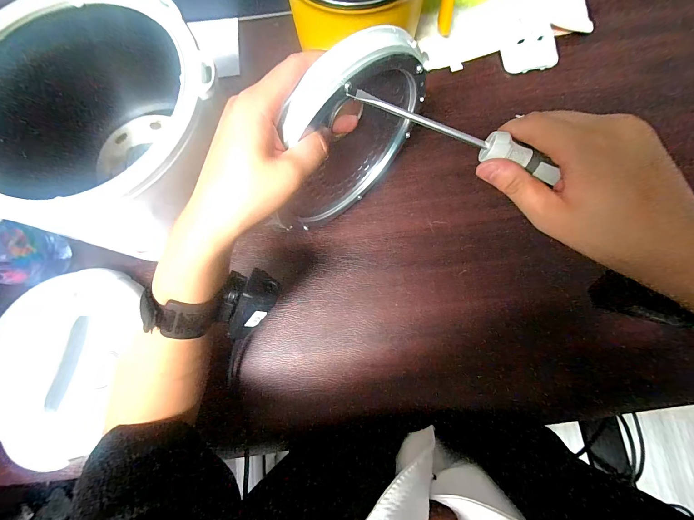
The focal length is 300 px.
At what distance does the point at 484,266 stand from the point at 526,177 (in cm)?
18.3

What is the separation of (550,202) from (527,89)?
1.132 ft

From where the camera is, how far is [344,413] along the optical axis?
0.328 m

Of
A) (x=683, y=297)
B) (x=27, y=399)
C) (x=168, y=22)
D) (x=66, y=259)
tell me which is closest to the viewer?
(x=683, y=297)

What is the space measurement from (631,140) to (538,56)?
0.371 m

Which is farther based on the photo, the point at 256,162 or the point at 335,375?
the point at 335,375

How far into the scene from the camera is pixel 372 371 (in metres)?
0.345

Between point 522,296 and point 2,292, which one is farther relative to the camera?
point 2,292

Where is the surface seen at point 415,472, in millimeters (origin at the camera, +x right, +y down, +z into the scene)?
(40, 124, 174)

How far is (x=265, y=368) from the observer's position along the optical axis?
1.137 feet

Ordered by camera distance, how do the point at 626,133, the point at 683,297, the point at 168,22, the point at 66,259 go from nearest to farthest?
the point at 626,133 < the point at 683,297 < the point at 168,22 < the point at 66,259

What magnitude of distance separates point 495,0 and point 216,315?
22.87 inches

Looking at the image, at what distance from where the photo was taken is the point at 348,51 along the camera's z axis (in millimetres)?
193

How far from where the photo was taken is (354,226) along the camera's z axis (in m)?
0.384

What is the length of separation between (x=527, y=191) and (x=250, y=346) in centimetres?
31.9

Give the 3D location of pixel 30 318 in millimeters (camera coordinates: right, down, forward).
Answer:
(-368, 68, 345)

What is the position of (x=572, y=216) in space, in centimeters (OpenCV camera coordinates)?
(13.7, -2.6, 18.0)

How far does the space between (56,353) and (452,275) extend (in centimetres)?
47.2

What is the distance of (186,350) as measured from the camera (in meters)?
0.250

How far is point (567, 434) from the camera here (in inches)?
20.13

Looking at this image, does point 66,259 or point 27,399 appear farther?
point 66,259

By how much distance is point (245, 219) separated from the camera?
197 millimetres

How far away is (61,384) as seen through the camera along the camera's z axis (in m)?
0.334
